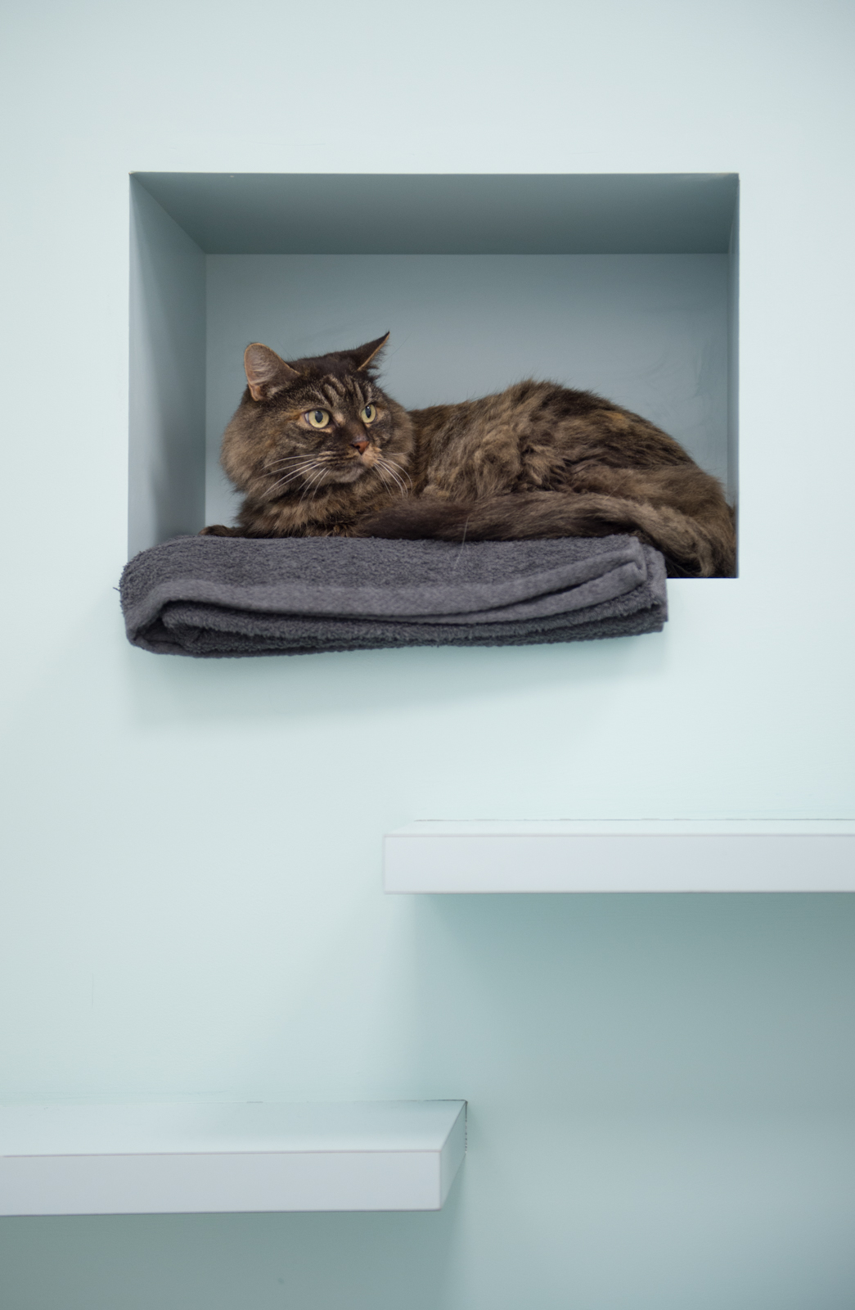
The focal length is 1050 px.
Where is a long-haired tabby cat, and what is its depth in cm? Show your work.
Position in the image: (458, 464)
Edges: (227, 432), (726, 503)
Apparent size = √((726 − 227)² + (503 − 432)²) = 504 px
True size ≈ 48.5 cm
Depth = focal length × true size / apparent size = 1050 × 48.5 / 504 = 101.0 cm
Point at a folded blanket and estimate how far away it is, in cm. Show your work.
Position in the image: (386, 595)
Edges: (123, 599), (661, 587)
Apparent size = √((661 − 123)² + (599 − 587)²) = 538 px
True size ≈ 44.1 cm
Depth = focal length × true size / apparent size = 1050 × 44.1 / 538 = 86.1 cm
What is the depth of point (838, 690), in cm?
91.2
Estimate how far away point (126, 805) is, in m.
0.925
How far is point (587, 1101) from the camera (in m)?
0.910
